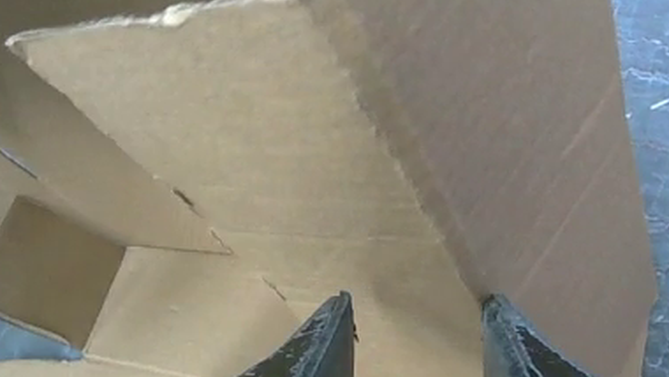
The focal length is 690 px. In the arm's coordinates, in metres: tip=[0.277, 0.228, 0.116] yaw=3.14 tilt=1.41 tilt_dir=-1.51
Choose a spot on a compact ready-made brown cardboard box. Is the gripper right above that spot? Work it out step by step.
Compact ready-made brown cardboard box: at (210, 69)
Going straight down, the gripper lands at: (422, 319)
Gap right in the picture ≈ -0.009 m
Gap up in the picture ≈ 0.016 m
Picture right, in the arm's axes = (cos(yaw), sin(yaw)) = (cos(3.14), sin(3.14)) = (-1.000, 0.002)
Picture up, in the arm's axes = (-sin(yaw), cos(yaw)) = (-0.002, -1.000)
Move = gap right × picture right + gap up × picture up = -0.009 × (-1.000, 0.002) + 0.016 × (-0.002, -1.000) = (0.009, -0.016) m
New position = tip + move = (0.277, 0.228) + (0.009, -0.016) = (0.286, 0.212) m
Length of the move = √(0.009² + (-0.016)²) = 0.018 m
Lined up (within 0.02 m)? 0.018 < 0.02, so yes
